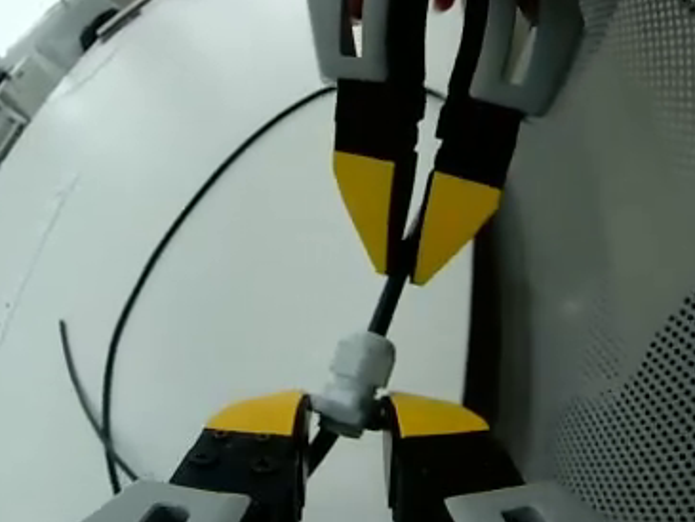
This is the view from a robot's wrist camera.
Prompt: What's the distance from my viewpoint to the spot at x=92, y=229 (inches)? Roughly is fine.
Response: About 17 inches from the camera.

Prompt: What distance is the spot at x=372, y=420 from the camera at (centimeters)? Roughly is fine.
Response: 11 centimeters.

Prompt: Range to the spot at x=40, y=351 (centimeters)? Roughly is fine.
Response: Around 35 centimeters.

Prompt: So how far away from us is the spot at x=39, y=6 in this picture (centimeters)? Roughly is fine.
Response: About 201 centimeters.

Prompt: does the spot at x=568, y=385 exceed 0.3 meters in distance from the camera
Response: No

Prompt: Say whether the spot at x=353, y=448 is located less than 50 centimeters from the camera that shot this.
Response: Yes

